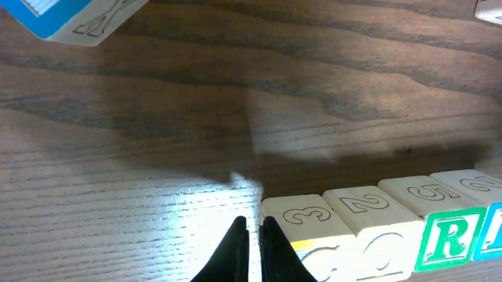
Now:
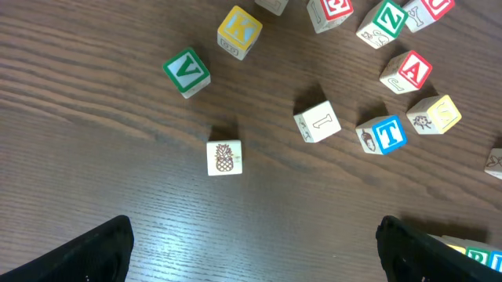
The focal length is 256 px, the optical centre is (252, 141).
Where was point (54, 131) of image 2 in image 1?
out of view
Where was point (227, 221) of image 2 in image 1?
out of view
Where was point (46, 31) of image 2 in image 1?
out of view
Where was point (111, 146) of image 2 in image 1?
out of view
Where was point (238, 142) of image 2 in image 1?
out of view
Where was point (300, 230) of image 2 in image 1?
out of view
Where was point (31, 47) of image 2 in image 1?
out of view
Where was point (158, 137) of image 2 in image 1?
out of view
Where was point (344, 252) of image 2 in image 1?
out of view
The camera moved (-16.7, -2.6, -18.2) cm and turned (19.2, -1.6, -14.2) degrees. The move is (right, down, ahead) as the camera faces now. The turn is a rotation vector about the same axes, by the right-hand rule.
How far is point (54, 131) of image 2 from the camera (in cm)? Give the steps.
Match in image 1: out of view, so can't triangulate
Estimated depth ≈ 23.2 cm
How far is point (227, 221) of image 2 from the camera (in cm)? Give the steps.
Match in image 1: out of view, so can't triangulate
Estimated depth ≈ 25.6 cm
